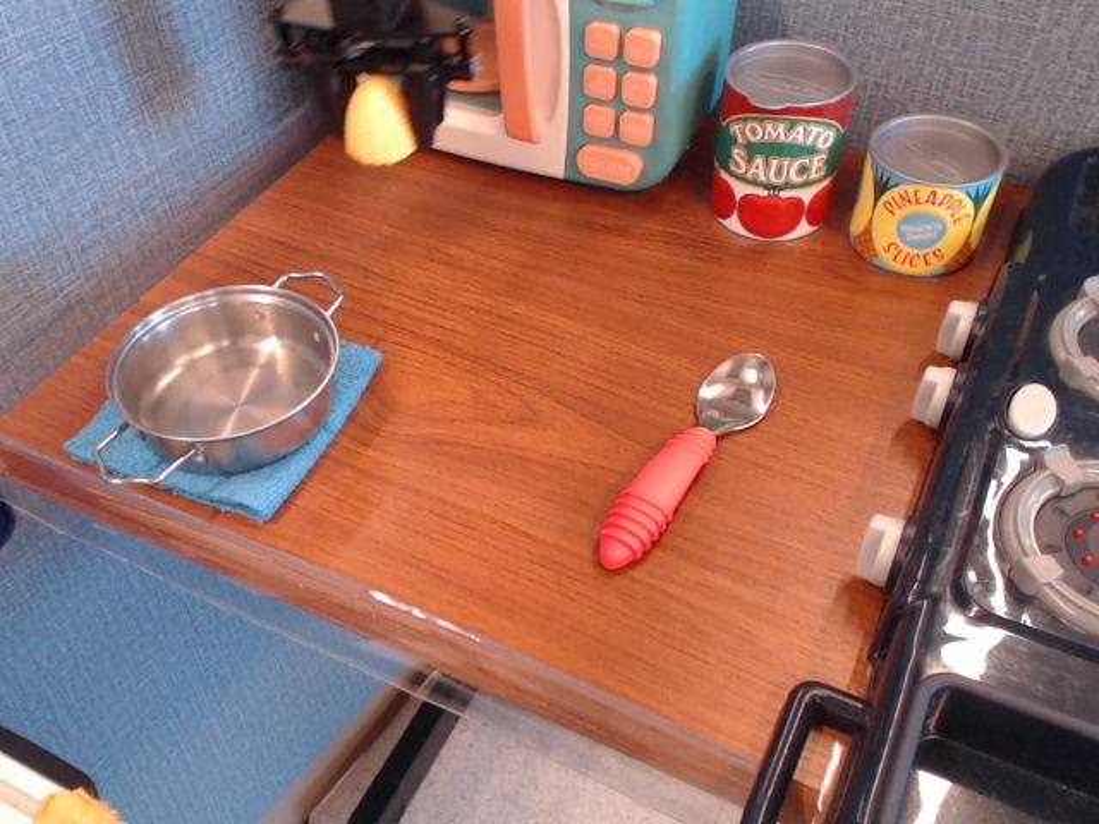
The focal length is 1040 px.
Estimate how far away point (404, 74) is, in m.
0.500
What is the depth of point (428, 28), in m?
0.488
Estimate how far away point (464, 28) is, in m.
0.487
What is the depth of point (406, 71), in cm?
49.9
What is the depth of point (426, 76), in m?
0.498
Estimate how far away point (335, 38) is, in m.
0.518
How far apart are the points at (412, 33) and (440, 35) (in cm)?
1.3
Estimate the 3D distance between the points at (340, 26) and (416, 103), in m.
0.050
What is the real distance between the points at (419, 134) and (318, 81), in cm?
5.5
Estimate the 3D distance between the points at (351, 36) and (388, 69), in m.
0.027
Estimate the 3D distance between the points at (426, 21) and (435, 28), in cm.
0.7
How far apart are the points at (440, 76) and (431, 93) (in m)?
0.010
